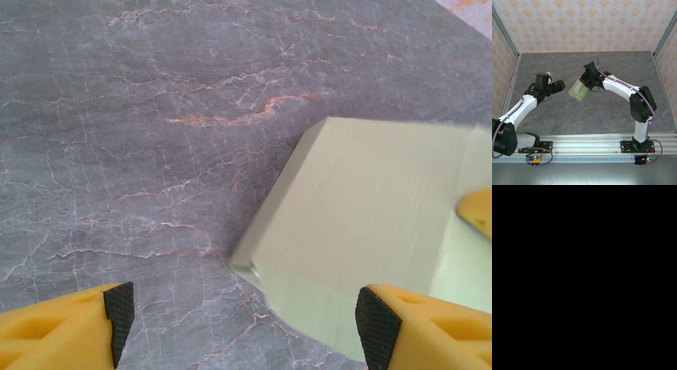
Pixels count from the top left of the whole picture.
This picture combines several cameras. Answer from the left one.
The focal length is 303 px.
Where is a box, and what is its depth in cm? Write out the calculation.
Position in the image: (369, 224)
Edges: (241, 239), (483, 239)
Size in the image = 483 − 241 = 242 px
Actual size ≈ 15.5 cm
Distance = focal length × actual size / size in the image = 303 × 15.5 / 242 = 19.4 cm
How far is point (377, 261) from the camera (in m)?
0.17
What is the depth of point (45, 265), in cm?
17.9
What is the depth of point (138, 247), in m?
0.21
